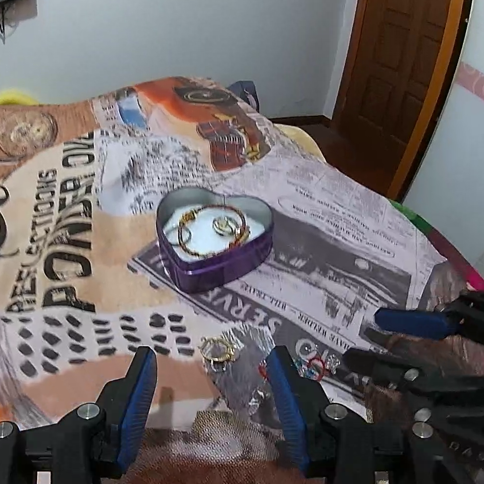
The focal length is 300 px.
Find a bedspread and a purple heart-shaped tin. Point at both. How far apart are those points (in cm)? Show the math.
Bedspread: pixel (42, 267), depth: about 20.4 cm
Purple heart-shaped tin: pixel (212, 252), depth: about 22.5 cm
Difference across the image: about 13.2 cm
Depth difference = 22.5 - 20.4 = 2.1 cm
Total distance = sqrt(difference across the image^2 + depth difference^2) = sqrt(13.2^2 + 2.1^2) = 13.4 cm
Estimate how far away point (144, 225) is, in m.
0.276
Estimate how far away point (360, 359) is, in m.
0.153
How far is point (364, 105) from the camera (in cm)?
159.5
